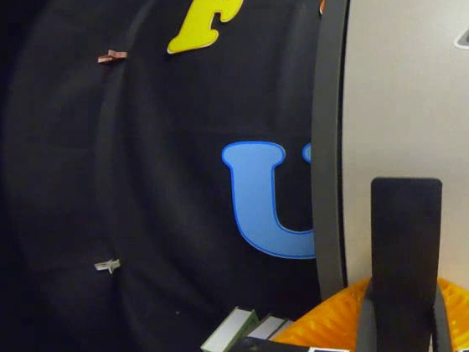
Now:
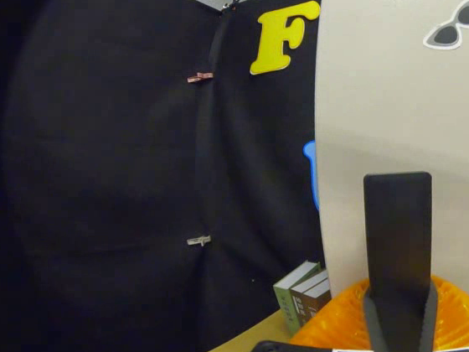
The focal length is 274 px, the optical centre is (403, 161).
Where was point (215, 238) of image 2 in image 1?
[125, 263]
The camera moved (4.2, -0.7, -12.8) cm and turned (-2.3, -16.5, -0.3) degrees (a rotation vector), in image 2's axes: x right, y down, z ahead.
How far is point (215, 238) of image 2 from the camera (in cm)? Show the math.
In image 1: (125, 263)
Lens distortion: too large to triangulate
Estimated depth ≈ 46.7 cm
